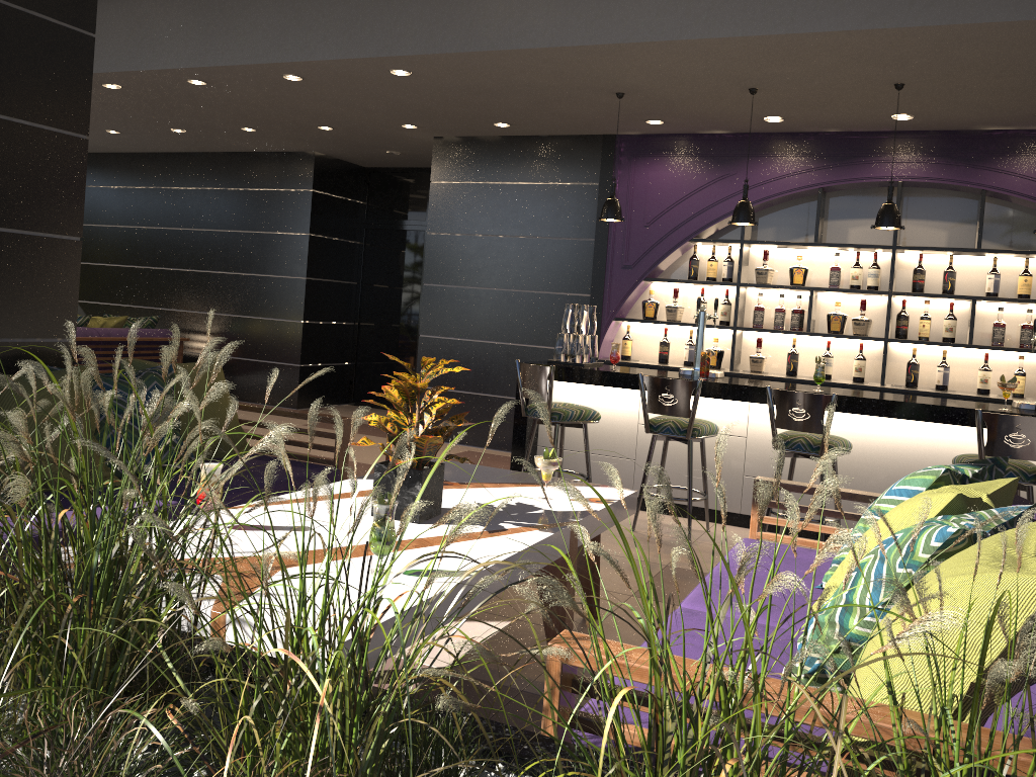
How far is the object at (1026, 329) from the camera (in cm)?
630.0
